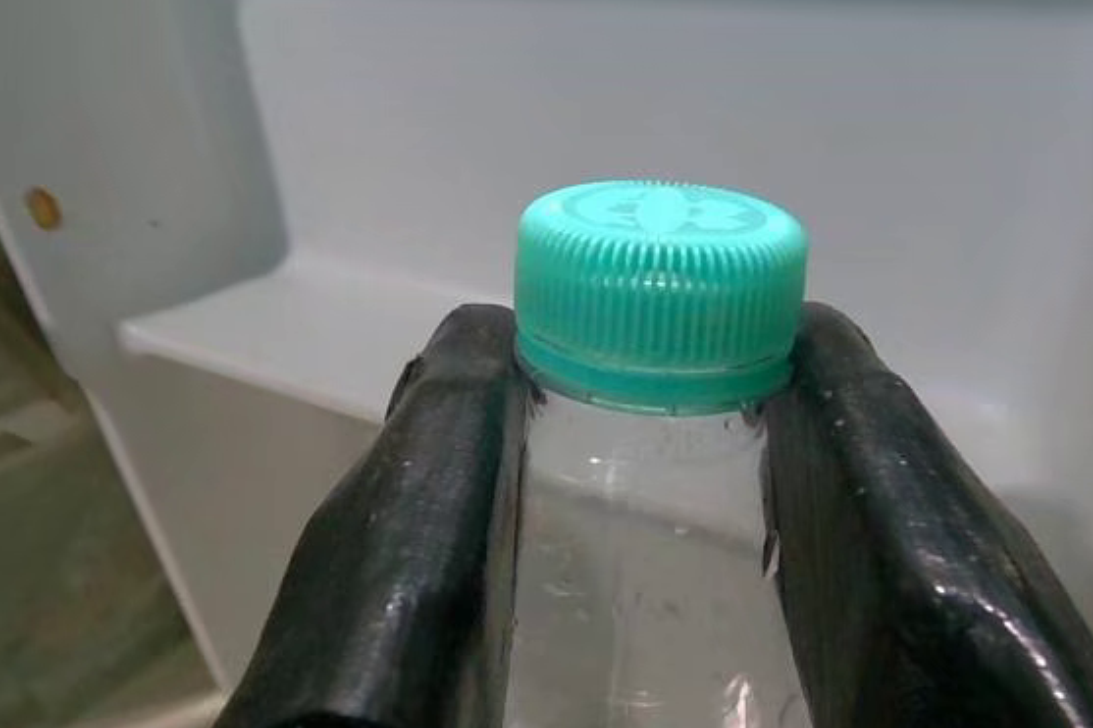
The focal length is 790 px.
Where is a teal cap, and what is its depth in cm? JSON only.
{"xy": [660, 291], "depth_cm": 7.1}
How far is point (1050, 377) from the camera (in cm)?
21.1
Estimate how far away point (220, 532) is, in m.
0.36
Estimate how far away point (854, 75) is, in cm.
20.7
